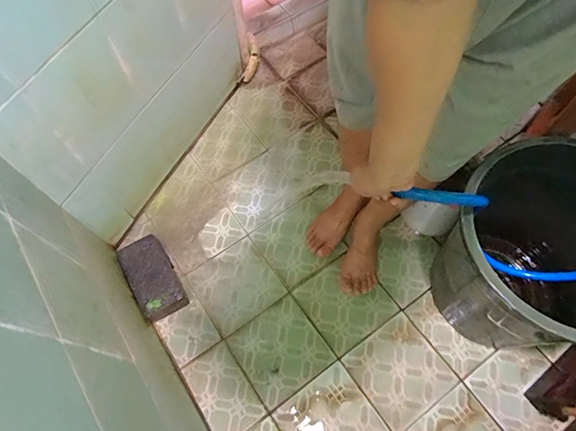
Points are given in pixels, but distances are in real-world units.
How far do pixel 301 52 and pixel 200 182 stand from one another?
0.612 m

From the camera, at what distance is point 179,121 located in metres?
1.137

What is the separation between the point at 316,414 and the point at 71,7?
38.02 inches

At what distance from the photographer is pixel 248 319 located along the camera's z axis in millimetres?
1018

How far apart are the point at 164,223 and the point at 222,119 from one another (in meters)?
0.398

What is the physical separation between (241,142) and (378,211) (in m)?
0.492

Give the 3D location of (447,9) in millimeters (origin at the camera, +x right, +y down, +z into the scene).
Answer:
(132, -171, 326)

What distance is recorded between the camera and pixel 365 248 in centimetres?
102.1

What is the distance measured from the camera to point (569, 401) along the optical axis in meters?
0.787

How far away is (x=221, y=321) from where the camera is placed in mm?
1012

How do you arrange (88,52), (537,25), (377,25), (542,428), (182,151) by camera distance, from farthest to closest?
(182,151) > (542,428) > (88,52) > (537,25) > (377,25)

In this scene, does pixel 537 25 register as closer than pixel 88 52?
Yes

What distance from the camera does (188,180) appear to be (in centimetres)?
119.6

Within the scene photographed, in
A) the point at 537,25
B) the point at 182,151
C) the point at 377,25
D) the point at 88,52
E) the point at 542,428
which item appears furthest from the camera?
the point at 182,151

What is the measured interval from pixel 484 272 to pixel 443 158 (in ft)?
0.697

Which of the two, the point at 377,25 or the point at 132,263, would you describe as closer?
the point at 377,25

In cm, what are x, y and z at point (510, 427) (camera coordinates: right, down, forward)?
(51.0, 48.6, 89.9)

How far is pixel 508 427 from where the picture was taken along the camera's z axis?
0.901 m

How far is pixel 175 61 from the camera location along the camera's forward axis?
1.001 m

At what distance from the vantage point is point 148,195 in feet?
3.790

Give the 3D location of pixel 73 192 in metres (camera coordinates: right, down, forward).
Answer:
(-0.477, -0.052, 0.874)

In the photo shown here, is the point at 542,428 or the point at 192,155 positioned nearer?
the point at 542,428

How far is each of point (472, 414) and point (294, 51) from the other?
1.222 metres
